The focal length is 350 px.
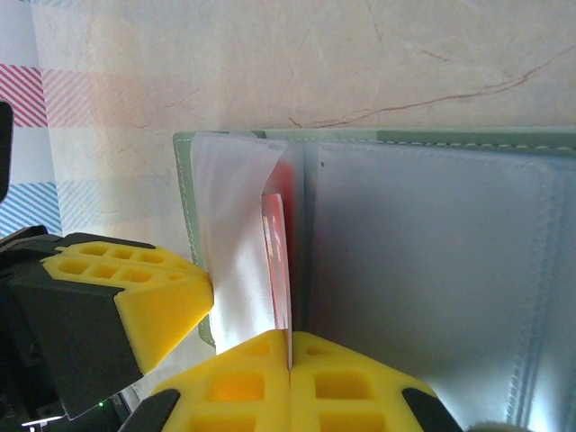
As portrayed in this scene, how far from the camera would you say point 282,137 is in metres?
0.118

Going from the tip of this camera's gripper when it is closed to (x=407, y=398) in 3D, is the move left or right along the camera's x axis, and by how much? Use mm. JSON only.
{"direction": "right", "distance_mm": 20}

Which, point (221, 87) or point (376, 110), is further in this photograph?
point (221, 87)

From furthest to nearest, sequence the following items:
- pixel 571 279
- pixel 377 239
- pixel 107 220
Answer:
1. pixel 107 220
2. pixel 377 239
3. pixel 571 279

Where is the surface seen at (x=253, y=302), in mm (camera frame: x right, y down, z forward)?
(-11, 31, 128)

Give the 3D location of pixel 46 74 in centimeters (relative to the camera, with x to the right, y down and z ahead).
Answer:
(-30.5, -18.4, 45.0)

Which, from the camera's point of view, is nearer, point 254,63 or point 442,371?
point 442,371

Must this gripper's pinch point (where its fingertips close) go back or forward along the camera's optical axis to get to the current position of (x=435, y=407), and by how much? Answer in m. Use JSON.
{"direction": "back", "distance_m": 0.036}

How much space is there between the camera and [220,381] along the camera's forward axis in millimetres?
70

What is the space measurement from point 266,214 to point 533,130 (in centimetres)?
7.3

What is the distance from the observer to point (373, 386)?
2.53 inches

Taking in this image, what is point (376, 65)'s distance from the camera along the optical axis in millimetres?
88

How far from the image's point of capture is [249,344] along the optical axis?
81mm

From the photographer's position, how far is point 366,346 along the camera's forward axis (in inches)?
3.79

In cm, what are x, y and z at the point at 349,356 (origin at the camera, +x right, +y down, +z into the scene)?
(1.4, 2.9, 7.4)

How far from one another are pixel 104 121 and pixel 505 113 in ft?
0.940

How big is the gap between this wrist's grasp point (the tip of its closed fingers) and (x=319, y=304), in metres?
0.020

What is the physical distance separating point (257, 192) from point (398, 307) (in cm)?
5.7

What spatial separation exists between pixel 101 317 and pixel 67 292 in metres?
0.014

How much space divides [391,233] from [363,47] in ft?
0.157

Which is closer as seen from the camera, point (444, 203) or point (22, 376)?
point (444, 203)

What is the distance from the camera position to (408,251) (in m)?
0.081

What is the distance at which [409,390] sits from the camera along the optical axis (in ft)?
0.203

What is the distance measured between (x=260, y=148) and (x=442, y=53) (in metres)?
0.059

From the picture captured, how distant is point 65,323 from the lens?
0.404 ft

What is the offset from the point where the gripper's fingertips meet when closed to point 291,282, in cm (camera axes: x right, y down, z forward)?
(0.1, -1.4, 2.4)

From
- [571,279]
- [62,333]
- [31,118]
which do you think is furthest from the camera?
[31,118]
